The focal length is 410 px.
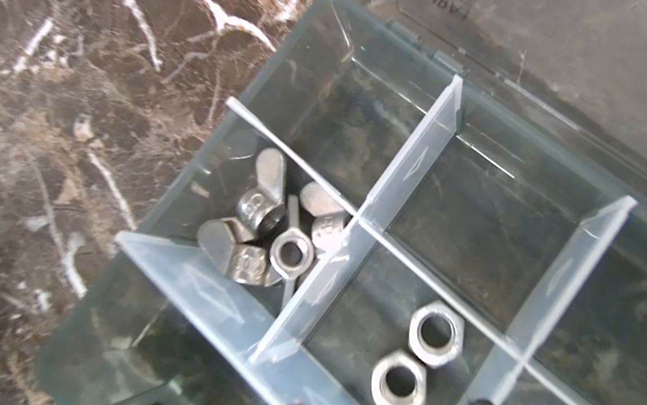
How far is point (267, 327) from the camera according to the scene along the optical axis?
19.3 cm

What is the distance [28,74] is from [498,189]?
29.4 cm

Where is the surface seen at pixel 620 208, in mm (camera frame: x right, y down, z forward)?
(101, 2, 128)

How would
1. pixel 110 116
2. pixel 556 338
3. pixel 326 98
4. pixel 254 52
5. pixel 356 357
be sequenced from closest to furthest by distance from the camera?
pixel 556 338, pixel 356 357, pixel 326 98, pixel 254 52, pixel 110 116

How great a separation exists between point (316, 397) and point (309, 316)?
30mm

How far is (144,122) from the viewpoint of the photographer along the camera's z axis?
0.260 meters

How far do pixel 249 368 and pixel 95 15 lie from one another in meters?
0.241

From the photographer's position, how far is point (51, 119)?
28.0 centimetres

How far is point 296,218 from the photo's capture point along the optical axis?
19.9 centimetres

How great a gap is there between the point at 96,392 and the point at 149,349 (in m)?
0.039

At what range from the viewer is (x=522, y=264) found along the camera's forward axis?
182 millimetres

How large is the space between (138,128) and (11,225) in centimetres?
9.1

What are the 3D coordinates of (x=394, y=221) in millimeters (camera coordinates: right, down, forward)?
(37, 9, 204)

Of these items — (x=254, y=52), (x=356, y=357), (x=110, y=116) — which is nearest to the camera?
(x=356, y=357)

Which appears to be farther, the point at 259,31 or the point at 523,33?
the point at 259,31

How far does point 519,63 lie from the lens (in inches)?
7.86

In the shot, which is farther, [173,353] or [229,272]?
[173,353]

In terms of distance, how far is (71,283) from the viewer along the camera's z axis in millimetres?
255

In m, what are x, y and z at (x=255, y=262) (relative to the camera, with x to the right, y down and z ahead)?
(-0.030, 0.026, 0.204)

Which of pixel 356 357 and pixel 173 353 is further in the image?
pixel 173 353

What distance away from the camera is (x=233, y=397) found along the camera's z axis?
0.215 meters

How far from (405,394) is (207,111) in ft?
0.579

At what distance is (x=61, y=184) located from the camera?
0.269 m
